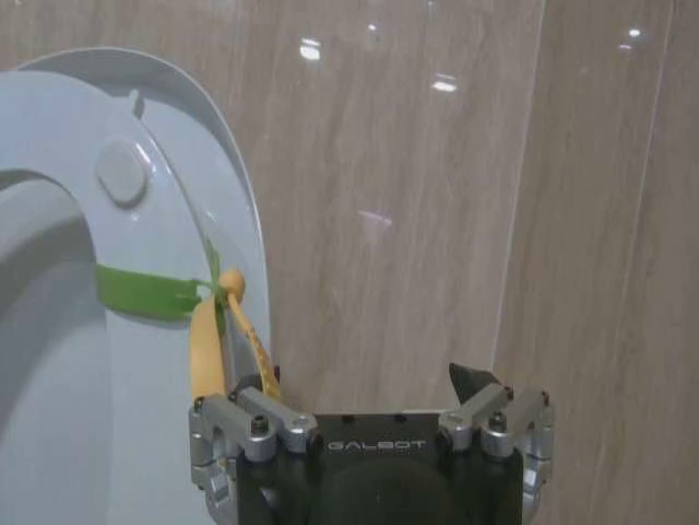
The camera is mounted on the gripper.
Prompt: Please report the distance between the lens and the surface at (441,66).
Options: 9.6 in | 22.0 in | 14.5 in | 6.3 in
Response: 22.0 in

Prompt: Give me the range from the camera to the surface at (655,315).
Options: 11.2 in | 22.8 in
Response: 11.2 in

Prompt: How much distance separates the camera from the surface at (651,498)?
Options: 10.5 in | 4.9 in
Response: 10.5 in

Prompt: How much distance separates the camera from the surface at (571,420)?
Options: 5.7 in | 3.6 in | 9.1 in | 14.4 in
Response: 14.4 in

Prompt: Please report the distance between the lens and the surface at (297,330).
Options: 12.9 in | 7.4 in | 39.3 in | 22.5 in
Response: 22.5 in

Prompt: Where along the depth axis is the surface at (628,470), counting from the camera?
Options: 11.4 in | 39.8 in | 6.1 in | 21.3 in
Response: 11.4 in

Prompt: What's the 3D distance the surface at (651,498) to the surface at (297,330)?
Options: 17.5 in | 6.9 in | 11.0 in
Response: 17.5 in

Prompt: Please give distance of the surface at (571,420) from the surface at (628,470).
Options: 3.1 in | 4.4 in
Response: 3.1 in

